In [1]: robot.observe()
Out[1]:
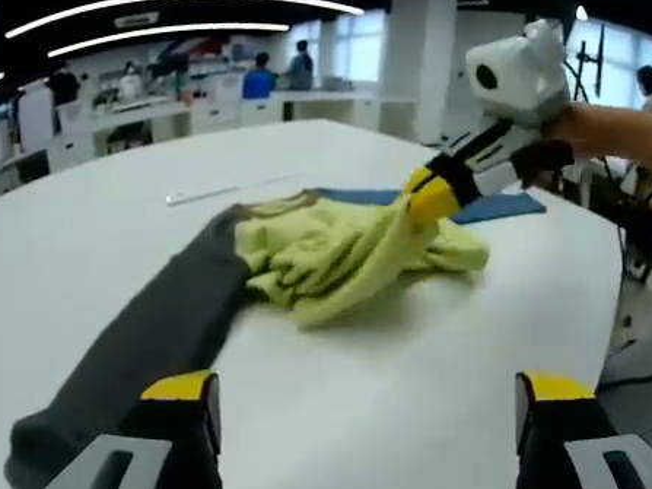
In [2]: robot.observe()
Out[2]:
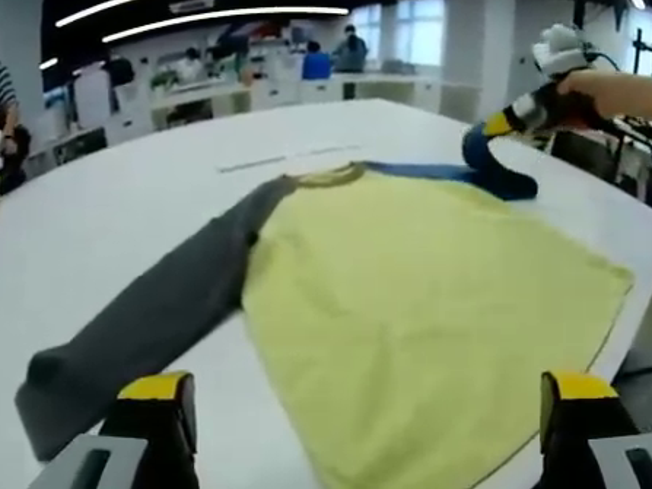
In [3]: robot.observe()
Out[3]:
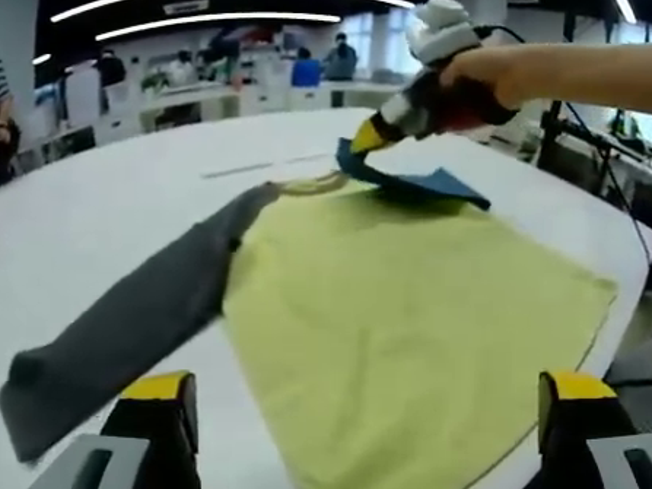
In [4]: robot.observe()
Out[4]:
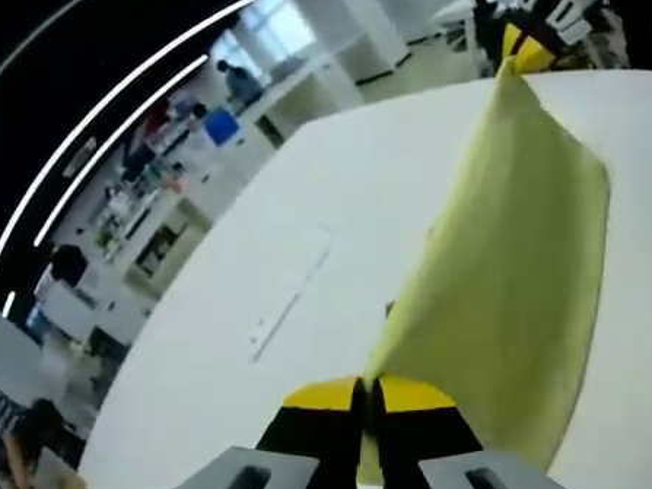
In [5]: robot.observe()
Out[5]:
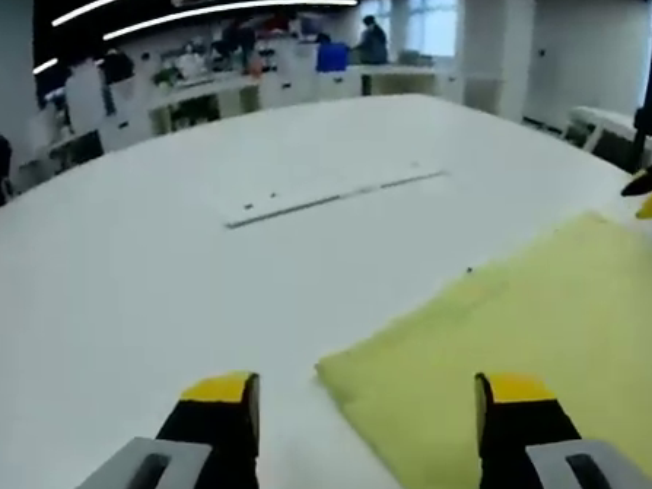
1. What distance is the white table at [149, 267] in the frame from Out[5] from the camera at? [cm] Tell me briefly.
Estimated at 26.9 cm.
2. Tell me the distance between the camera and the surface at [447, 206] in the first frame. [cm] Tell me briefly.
21.7 cm.
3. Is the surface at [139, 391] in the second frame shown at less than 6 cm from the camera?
Nope.
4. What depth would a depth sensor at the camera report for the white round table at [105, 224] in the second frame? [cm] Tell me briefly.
The depth is 40.8 cm.
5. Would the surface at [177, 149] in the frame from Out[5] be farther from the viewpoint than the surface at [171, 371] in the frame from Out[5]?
Yep.
